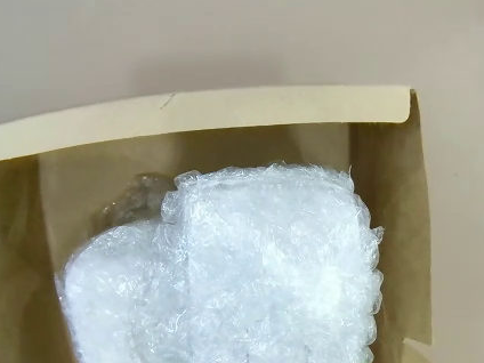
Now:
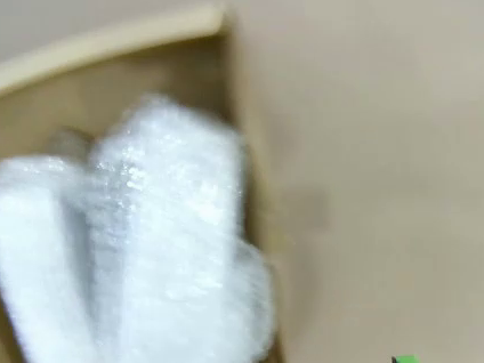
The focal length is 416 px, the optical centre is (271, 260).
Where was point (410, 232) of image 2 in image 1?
out of view
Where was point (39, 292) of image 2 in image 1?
out of view
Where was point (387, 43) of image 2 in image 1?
out of view
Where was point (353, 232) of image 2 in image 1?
[454, 342]
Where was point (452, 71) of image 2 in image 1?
out of view
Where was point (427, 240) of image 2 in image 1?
out of view
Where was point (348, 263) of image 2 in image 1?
out of view
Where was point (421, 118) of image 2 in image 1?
out of view
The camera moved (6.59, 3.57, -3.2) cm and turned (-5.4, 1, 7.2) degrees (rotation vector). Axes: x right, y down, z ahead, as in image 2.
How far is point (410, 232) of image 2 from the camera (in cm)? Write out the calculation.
Match in image 1: out of view, so can't triangulate
Depth by eye: about 30.7 cm
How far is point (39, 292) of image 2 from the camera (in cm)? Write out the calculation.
Match in image 1: out of view, so can't triangulate
Depth by eye: about 20.0 cm
